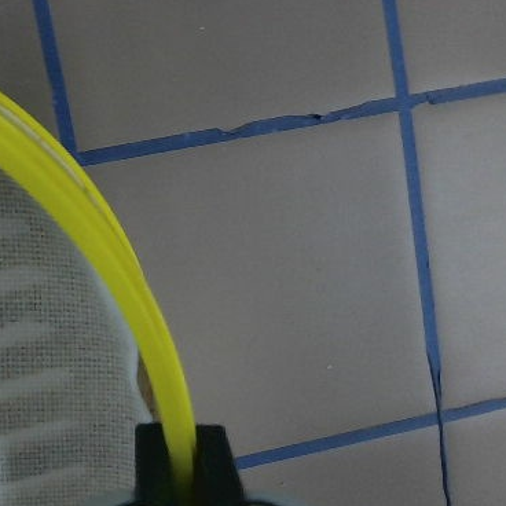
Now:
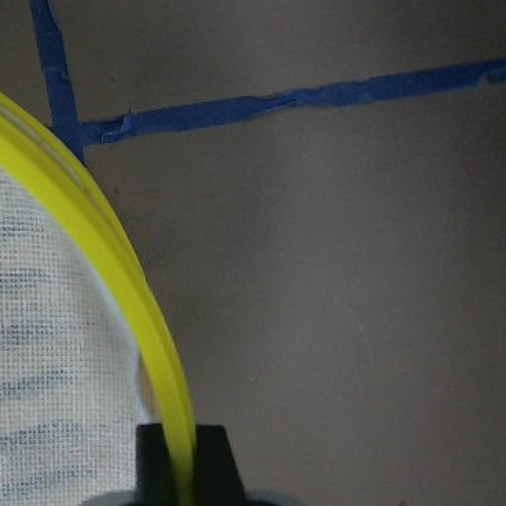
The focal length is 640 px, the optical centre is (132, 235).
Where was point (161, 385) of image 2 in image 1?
moved
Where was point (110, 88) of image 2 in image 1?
out of view
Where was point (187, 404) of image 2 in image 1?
moved
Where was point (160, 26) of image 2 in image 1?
out of view
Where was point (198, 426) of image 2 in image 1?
on the gripper
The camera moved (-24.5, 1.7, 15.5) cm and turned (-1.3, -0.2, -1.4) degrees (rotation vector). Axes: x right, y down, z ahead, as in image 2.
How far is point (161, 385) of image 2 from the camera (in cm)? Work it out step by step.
Same point in image 1: it moved, so can't triangulate
Depth ≈ 13.6 cm
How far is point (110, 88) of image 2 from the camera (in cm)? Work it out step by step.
Same point in image 1: out of view, so can't triangulate
Depth ≈ 24.9 cm
